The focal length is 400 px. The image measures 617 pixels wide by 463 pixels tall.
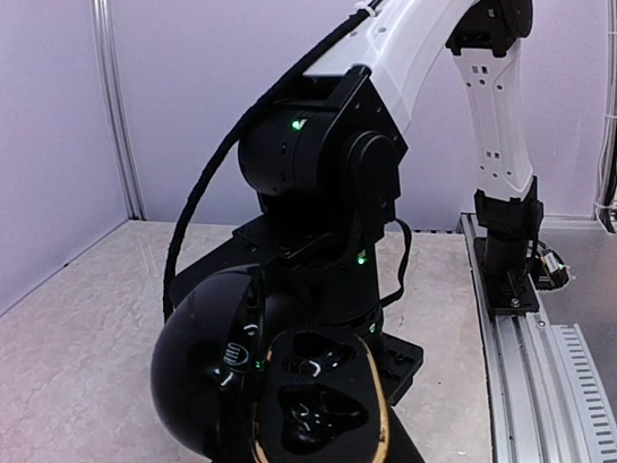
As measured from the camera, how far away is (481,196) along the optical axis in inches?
18.69

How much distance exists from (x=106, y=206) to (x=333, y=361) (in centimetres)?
88.1

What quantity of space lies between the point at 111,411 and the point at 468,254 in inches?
21.40

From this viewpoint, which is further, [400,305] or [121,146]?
[121,146]

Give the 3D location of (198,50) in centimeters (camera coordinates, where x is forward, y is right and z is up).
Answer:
(72.3, -22.0, 36.1)

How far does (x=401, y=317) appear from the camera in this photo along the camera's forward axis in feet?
1.575

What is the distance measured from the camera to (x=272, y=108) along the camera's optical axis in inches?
8.32

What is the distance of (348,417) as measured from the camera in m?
0.072

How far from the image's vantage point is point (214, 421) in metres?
0.074

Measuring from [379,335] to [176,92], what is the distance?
0.700 metres

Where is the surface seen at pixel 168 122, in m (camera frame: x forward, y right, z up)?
(0.810, -0.305, 0.234)

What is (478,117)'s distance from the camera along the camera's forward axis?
0.403 metres

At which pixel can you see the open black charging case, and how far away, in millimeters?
[319, 405], 75 millimeters

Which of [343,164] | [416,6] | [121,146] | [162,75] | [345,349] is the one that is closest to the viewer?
[345,349]

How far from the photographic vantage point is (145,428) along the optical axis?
1.122 ft

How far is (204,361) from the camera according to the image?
0.078 metres

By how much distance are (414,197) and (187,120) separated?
19.39 inches

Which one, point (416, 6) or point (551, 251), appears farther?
point (551, 251)
